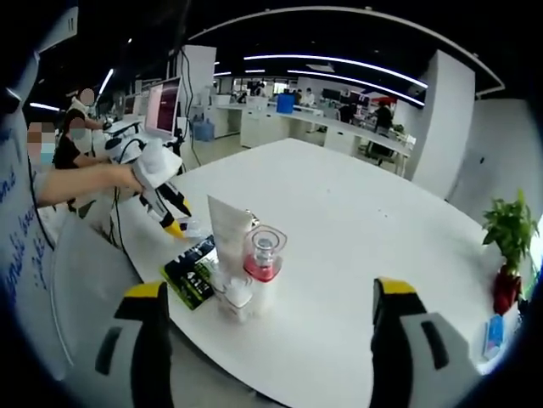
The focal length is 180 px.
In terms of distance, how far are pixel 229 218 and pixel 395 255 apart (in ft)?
1.41

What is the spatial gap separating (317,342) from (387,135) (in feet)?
11.43

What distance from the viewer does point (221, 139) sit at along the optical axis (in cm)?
349.6

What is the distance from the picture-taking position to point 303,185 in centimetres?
61.9

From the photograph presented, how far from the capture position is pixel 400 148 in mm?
1974

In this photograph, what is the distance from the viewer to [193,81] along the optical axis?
316.5 centimetres

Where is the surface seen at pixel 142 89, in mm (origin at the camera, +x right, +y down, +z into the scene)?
(-3388, -3003, 3087)

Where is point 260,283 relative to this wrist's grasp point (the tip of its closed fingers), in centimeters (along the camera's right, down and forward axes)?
(-2.3, 3.5, 5.7)

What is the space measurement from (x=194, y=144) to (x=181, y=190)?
3.13 m

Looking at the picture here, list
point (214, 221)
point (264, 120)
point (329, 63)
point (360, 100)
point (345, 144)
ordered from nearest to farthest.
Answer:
point (214, 221) → point (345, 144) → point (264, 120) → point (360, 100) → point (329, 63)

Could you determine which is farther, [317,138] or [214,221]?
[317,138]

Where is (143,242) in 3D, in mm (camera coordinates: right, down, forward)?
(-295, 93, 331)

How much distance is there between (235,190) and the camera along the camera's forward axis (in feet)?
1.80

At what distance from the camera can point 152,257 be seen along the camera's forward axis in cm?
30.5

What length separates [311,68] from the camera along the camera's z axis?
431.2cm

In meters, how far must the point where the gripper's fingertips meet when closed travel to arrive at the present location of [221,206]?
0.10

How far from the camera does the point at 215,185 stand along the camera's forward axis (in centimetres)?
56.7

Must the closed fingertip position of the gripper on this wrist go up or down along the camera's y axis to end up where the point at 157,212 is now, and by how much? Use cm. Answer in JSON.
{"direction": "up", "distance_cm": 3.6}

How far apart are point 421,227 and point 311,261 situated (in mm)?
482

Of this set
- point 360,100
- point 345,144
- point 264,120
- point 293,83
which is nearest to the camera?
point 345,144

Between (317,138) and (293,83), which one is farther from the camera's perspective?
(293,83)

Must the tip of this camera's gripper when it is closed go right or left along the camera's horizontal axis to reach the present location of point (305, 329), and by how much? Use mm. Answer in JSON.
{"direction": "right", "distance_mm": 45}

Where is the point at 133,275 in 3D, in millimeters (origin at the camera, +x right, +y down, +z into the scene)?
(-280, 149, 261)

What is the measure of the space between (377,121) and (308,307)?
13.032 feet

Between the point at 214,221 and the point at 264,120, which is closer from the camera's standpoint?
the point at 214,221

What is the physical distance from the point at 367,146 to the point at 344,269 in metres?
3.02

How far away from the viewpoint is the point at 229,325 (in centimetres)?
22.3
